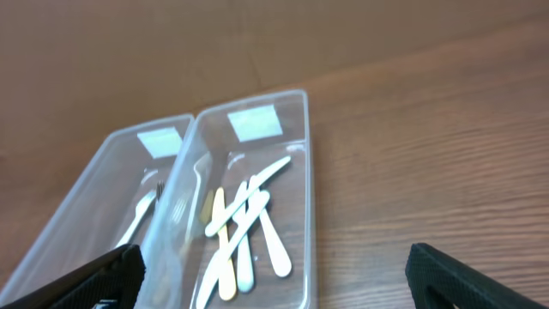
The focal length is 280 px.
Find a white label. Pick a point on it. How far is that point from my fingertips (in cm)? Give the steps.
Where the fingertips would meet: pixel (271, 255), depth ≈ 9.5 cm
White label: pixel (256, 124), depth ≈ 47.4 cm
Forward = object depth − fingertip depth = 47.4 − 9.5 = 37.9 cm
Right of the fingertips ≈ -2.7 cm
Down from the fingertips ≈ -8.5 cm
Total distance = √(forward² + right² + down²) = √(37.9² + (-2.7)² + (-8.5)²) = 38.9 cm
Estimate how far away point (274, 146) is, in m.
0.498
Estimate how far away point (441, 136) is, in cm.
40.6
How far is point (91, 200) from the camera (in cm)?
45.7
